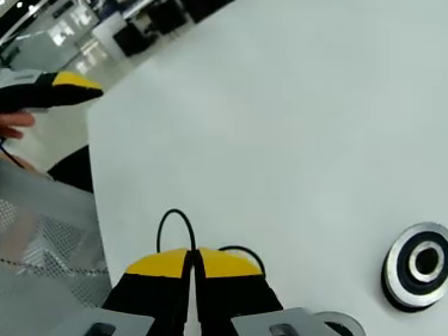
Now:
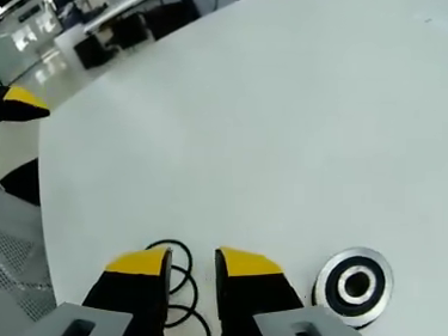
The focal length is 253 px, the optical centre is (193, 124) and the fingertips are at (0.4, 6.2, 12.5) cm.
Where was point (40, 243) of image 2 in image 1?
[93, 229]
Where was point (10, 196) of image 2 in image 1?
[60, 185]
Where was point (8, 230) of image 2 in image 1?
[60, 218]
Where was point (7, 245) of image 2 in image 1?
[57, 234]
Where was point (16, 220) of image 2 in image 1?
[67, 208]
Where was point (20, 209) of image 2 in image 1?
[72, 197]
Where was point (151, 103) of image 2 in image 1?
[199, 84]
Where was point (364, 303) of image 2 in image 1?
[432, 281]
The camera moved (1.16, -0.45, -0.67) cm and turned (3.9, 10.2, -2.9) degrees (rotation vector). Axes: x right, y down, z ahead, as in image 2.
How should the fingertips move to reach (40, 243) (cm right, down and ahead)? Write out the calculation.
Match in image 1: (93, 229)
Lens distortion: too large to triangulate
Depth ≈ 21.7 cm
Right of the camera ≈ -16.7 cm
Down from the camera ≈ 13.0 cm
From the fingertips = (right, down, depth) - fingertips = (-16.7, 13.0, 21.7) - (0.4, 6.2, 12.5) = (-17.1, 6.8, 9.2) cm
Would closing now pinch that exact spot? no
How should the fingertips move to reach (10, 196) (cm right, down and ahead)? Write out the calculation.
Match in image 1: (60, 185)
Lens distortion: too large to triangulate
Depth ≈ 23.5 cm
Right of the camera ≈ -21.8 cm
Down from the camera ≈ 8.6 cm
From the fingertips = (right, down, depth) - fingertips = (-21.8, 8.6, 23.5) - (0.4, 6.2, 12.5) = (-22.2, 2.4, 11.0) cm
Would closing now pinch that exact spot? no
